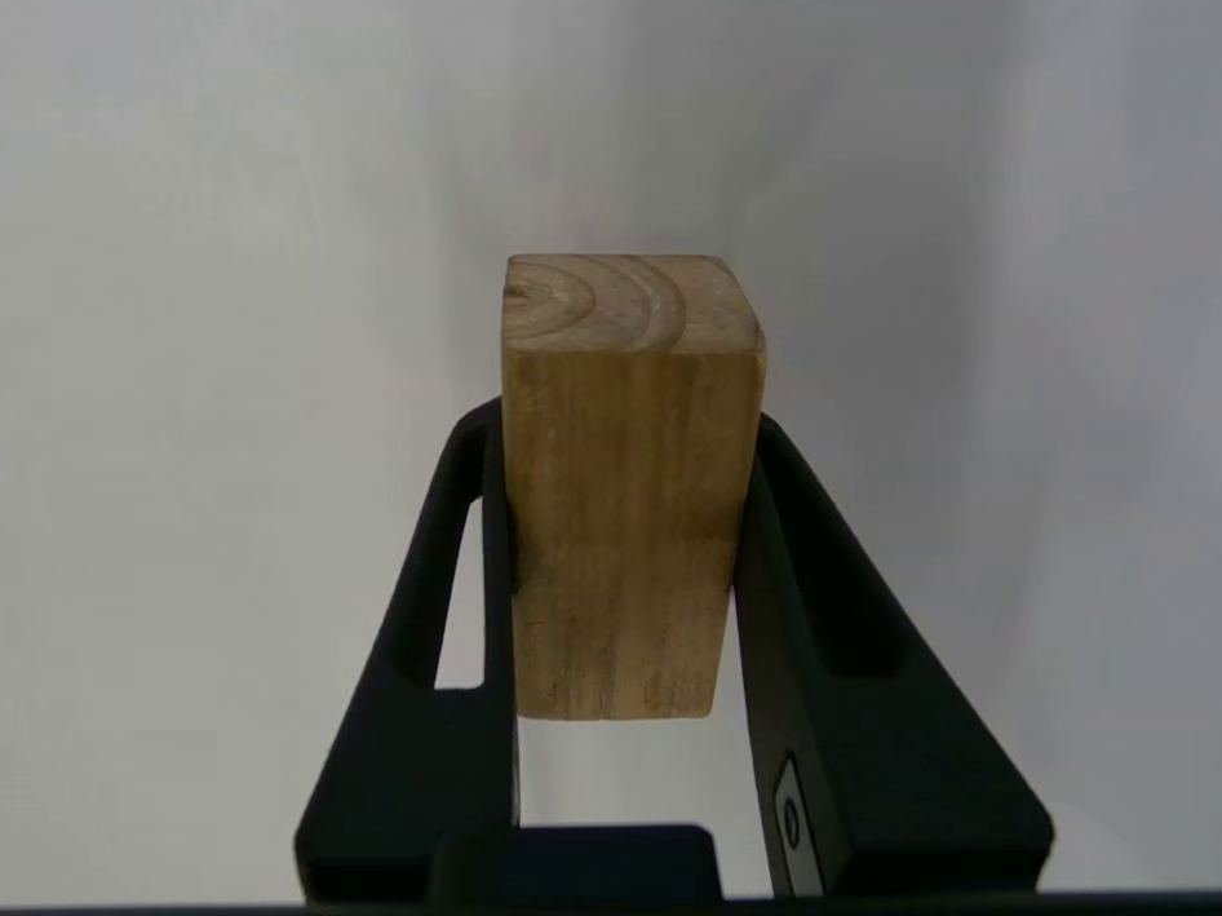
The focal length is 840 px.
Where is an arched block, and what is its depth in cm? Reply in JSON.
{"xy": [625, 476], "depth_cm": 10.5}
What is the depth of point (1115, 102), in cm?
12.9
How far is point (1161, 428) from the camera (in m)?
0.152
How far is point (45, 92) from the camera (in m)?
0.143
